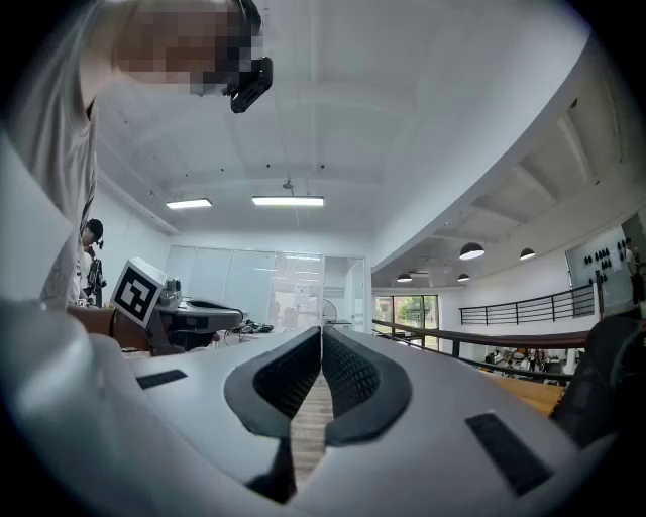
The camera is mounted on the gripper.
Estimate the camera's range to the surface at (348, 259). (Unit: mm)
About 3406 mm
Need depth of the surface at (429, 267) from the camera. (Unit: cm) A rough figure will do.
About 475 cm
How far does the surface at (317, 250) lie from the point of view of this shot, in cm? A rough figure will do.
About 328 cm
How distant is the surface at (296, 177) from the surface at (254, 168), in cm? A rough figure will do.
About 86 cm
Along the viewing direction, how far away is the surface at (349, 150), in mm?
About 2285 mm
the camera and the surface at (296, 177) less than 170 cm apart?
No
